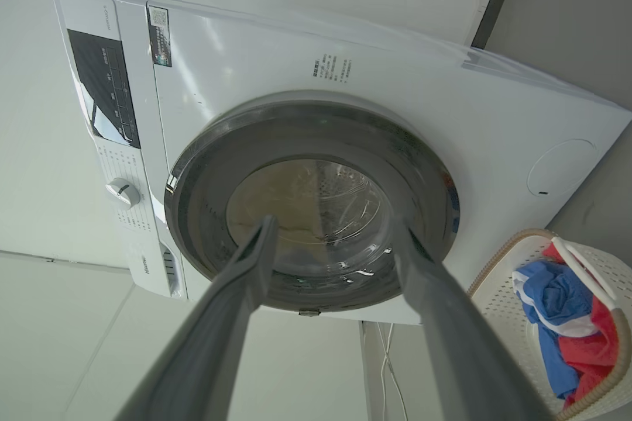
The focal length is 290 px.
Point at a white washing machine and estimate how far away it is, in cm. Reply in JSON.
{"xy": [343, 124], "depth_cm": 35.8}
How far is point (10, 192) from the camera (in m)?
1.26
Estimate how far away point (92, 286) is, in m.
1.39
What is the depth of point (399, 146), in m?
0.38
